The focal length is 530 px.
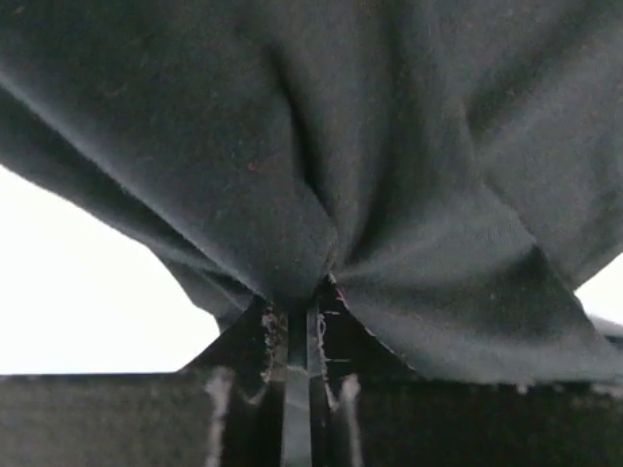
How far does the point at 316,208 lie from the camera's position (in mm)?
135

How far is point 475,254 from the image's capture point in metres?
0.153

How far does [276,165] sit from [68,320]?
10.3cm

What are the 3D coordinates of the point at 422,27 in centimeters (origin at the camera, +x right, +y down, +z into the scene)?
(2.3, -4.3, 11.0)

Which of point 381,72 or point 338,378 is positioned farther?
point 381,72

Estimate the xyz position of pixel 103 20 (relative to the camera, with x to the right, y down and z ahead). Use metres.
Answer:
(-0.042, -0.043, 0.105)

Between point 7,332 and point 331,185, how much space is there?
13.5 cm

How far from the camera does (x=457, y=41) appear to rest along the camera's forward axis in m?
0.113

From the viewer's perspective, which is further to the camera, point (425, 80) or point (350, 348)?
point (425, 80)

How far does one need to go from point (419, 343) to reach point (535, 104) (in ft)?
0.280

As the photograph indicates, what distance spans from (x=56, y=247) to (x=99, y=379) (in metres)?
0.135

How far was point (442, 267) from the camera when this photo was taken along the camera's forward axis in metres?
0.155

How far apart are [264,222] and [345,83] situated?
38mm

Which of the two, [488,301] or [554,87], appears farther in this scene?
[488,301]

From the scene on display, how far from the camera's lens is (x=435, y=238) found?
0.476 feet

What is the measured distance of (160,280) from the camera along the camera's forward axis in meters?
0.162

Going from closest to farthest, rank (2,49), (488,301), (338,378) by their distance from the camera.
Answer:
(338,378) < (2,49) < (488,301)

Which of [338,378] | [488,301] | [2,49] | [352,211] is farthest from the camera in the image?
[488,301]

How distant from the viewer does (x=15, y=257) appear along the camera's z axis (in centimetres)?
15.8

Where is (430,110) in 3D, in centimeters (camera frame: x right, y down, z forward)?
(2.8, -2.9, 12.3)

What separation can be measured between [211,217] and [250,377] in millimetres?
60

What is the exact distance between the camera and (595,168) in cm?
13.9

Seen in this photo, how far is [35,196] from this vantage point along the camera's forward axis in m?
0.140
